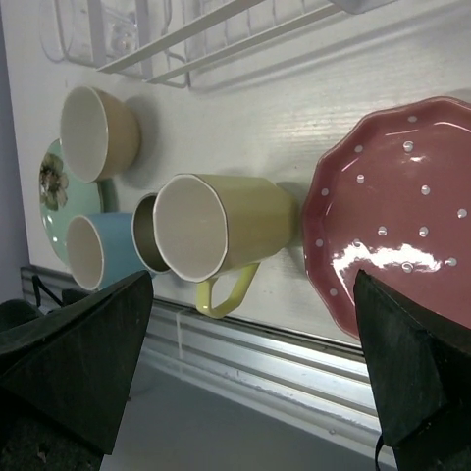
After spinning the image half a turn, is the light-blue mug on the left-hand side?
no

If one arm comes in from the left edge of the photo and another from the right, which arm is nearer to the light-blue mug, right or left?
left

